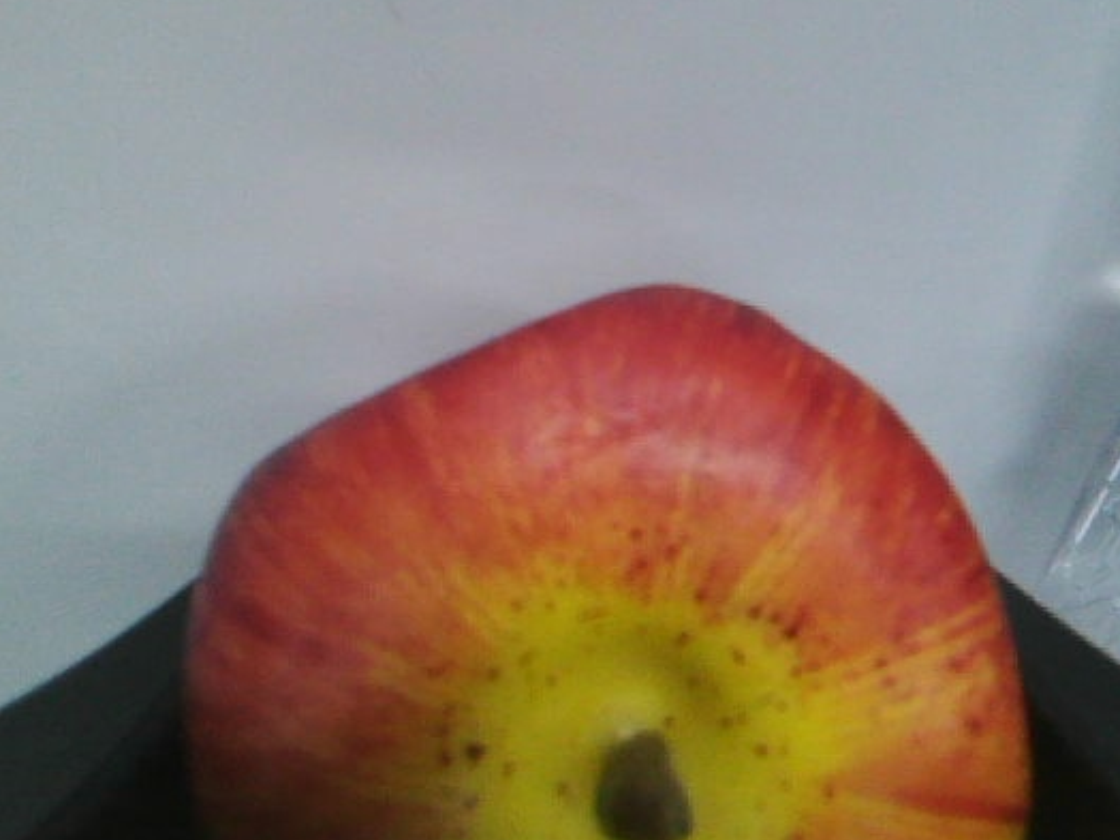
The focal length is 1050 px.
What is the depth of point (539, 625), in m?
0.077
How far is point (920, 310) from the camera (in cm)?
14.8
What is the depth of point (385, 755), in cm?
6.8
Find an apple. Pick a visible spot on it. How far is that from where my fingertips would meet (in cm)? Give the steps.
Where the fingertips would meet: at (617, 593), depth: about 12.0 cm
Apple: at (614, 597), depth: about 7.8 cm
Ahead = object depth - fingertip depth = 7.8 - 12.0 = -4.2 cm
Right of the fingertips: about 0.0 cm
Down from the fingertips: about -1.0 cm
Straight-line distance = sqrt(ahead^2 + right^2 + down^2) = sqrt((-4.2)^2 + 0.0^2 + (-1.0)^2) = 4.3 cm
